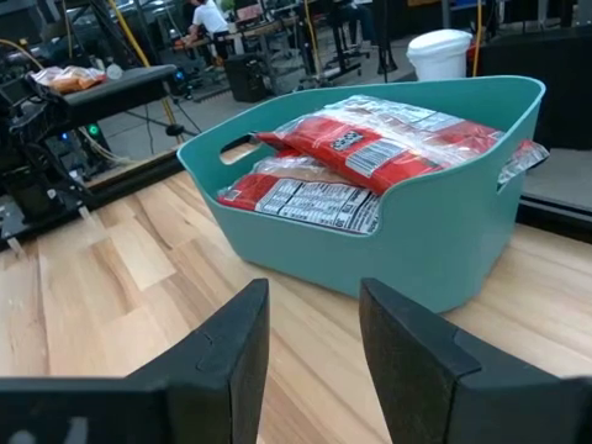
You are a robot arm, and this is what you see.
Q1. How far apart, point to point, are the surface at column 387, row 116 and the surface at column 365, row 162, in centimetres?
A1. About 7.0 cm

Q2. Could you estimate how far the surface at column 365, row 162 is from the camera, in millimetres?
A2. About 286 mm

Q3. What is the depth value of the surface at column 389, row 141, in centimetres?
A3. About 29.7 cm

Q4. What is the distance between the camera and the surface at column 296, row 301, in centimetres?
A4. About 32.9 cm

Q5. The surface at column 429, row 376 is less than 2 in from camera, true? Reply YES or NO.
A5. NO

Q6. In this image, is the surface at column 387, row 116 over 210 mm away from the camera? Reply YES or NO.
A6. YES

